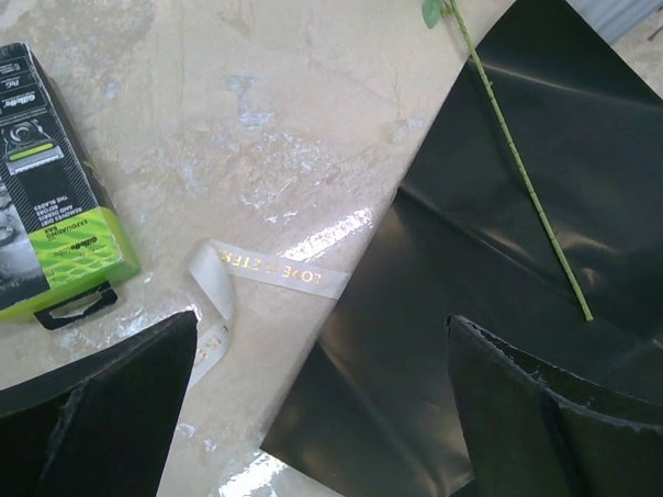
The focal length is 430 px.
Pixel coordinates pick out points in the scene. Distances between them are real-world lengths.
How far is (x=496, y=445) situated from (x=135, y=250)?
330 millimetres

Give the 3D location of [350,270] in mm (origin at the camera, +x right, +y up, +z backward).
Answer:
(18, -20, -387)

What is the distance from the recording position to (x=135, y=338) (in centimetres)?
11.7

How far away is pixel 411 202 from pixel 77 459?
1.175ft

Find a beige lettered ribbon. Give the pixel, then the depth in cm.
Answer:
(270, 269), 37.4 cm

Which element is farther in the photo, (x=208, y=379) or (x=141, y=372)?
(x=208, y=379)

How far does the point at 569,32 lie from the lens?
43.6cm

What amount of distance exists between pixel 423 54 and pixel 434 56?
12mm

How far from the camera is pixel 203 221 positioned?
0.372 meters

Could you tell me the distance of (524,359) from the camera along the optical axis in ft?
0.329

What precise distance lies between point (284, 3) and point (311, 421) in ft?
1.293

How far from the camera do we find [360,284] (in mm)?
383

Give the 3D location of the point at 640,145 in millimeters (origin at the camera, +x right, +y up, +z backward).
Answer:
(349, 116, -469)

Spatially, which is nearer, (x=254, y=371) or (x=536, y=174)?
(x=254, y=371)

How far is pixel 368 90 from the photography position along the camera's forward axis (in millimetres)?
424

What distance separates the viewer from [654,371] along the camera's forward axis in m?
0.417

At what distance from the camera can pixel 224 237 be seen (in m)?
0.372

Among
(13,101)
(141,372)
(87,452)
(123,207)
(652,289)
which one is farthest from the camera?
(652,289)
